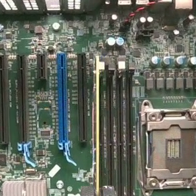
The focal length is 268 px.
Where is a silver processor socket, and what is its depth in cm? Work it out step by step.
Location: (172, 147)
Edges: (172, 109), (173, 188)
Span in pixels = sqrt((173 - 172)^2 + (188 - 109)^2) = 79 px
Real span ≈ 8.4 cm
Depth = focal length * real span / span in pixels = 268 * 8.4 / 79 = 28.5 cm
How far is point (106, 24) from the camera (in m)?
0.28
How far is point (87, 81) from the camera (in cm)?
28.2
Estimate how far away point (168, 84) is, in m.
0.28
